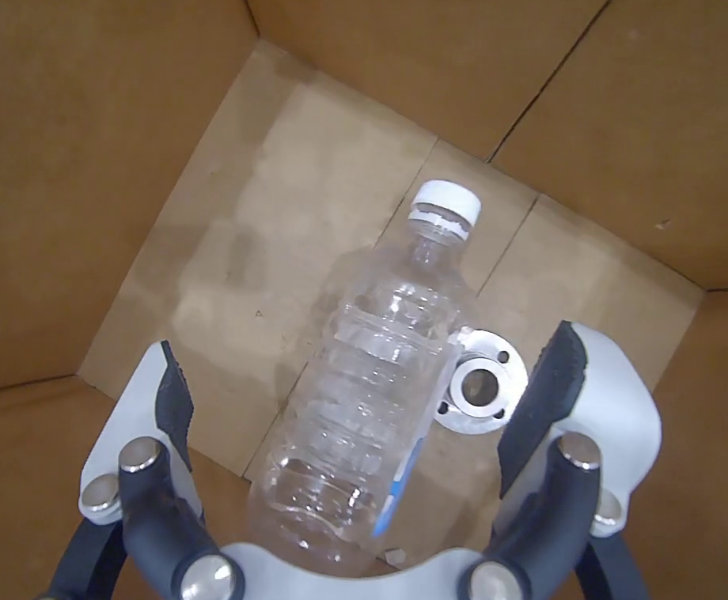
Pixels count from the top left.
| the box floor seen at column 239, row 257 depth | 21 cm |
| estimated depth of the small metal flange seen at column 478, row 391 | 19 cm |
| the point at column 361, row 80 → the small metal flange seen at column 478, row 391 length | 17 cm |
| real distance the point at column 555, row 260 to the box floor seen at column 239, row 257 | 17 cm |
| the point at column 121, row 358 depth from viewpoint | 21 cm |
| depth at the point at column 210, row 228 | 21 cm |
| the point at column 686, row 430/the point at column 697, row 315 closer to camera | the point at column 686, row 430 |
